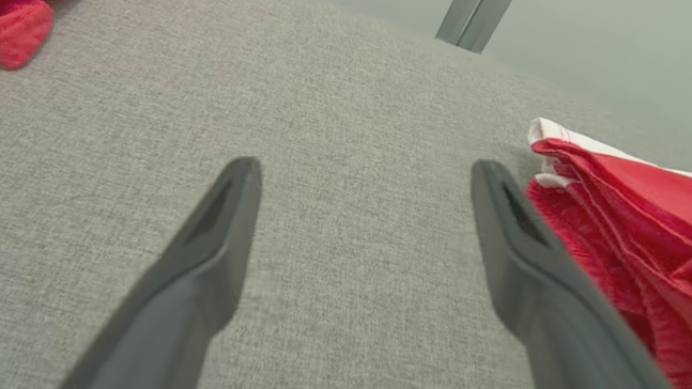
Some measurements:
Q: Find the depth of pixel 359,207. [centimetres] No need to be exact. Tell me briefly.
A: Depth: 25 centimetres.
Q: does pixel 613,143 sit closer to the lens than pixel 50,172 does
Reply YES or NO.
A: NO
Q: Checking: how far is pixel 56,37 from pixel 613,143? [centimetres] No need to be exact. Answer in a sentence.
A: I'd say 37 centimetres.
Q: what depth is pixel 601,349 at
[centimetres] No need to be exact. Answer in a sentence.
A: The depth is 7 centimetres.
Q: Along the viewing direction, how far away is pixel 442,280? [centimetres] No need to be exact. Tell me briefly.
A: Looks like 23 centimetres.
Q: What is the direct line distance between pixel 50,172 and pixel 442,280? [centimetres] No need to be exact. Answer in a sentence.
A: The distance is about 17 centimetres.
Q: How far is pixel 56,37 from me, looking through this camera? [centimetres] No need to be exact. Tell me briefly.
A: Depth: 26 centimetres.
